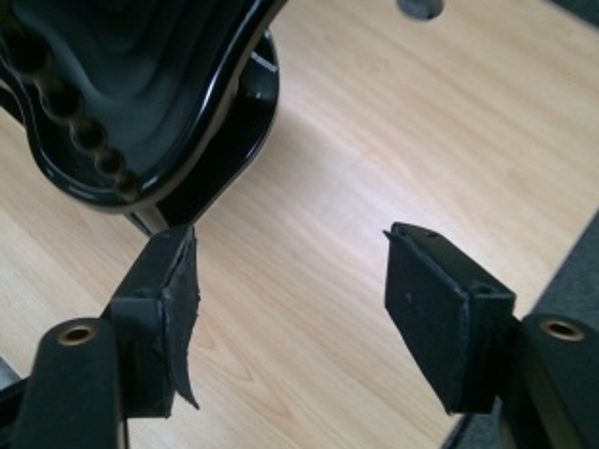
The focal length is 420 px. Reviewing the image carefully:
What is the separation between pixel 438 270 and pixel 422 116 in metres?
0.35

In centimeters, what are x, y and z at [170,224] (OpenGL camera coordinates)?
(-11.0, 0.0, -34.6)

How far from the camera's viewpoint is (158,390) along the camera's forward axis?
73 millimetres

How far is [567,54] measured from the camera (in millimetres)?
437

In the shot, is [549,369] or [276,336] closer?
[549,369]

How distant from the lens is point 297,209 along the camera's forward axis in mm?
370

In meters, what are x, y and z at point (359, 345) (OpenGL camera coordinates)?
(0.047, -0.097, -0.341)

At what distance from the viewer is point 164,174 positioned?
25.0 centimetres

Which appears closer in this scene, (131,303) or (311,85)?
(131,303)

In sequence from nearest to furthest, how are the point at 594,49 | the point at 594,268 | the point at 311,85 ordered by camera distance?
the point at 311,85 < the point at 594,49 < the point at 594,268

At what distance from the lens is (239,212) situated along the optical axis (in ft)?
1.20

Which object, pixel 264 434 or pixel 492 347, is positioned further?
pixel 264 434

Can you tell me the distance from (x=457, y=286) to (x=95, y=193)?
9.62 inches

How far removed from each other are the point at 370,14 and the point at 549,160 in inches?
8.75

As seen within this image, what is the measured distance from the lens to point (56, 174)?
256 mm

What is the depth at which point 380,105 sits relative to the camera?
15.97 inches

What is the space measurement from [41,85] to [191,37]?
0.391 feet

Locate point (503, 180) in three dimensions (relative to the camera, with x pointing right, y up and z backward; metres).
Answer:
(0.181, 0.040, -0.393)

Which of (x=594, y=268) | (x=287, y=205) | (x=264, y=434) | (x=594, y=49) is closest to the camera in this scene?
(x=264, y=434)

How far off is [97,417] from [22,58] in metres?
0.14

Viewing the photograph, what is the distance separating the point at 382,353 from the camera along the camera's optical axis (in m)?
0.34

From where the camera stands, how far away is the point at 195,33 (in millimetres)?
244
